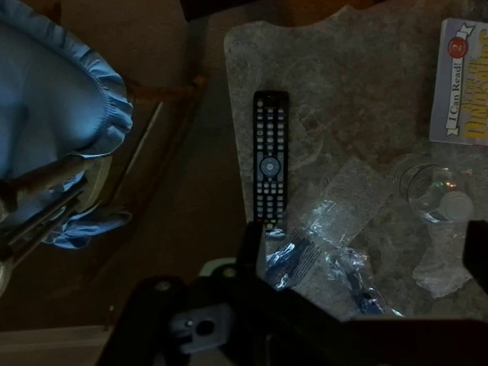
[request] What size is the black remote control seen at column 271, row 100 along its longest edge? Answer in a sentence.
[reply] Physically, the black remote control seen at column 271, row 100 is about 19.3 centimeters in length.
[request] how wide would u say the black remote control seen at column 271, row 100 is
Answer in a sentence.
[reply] The black remote control seen at column 271, row 100 is approximately 4.6 centimeters in width.
